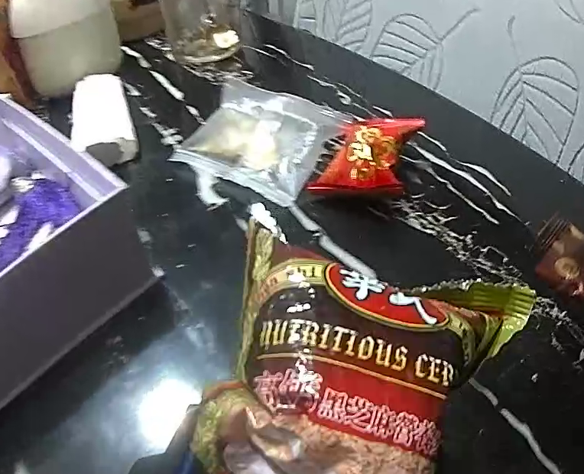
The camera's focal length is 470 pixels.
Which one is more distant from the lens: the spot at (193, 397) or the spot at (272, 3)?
spot at (272, 3)
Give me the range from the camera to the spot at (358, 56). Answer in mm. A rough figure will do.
425
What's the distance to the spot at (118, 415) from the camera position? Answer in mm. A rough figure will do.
177
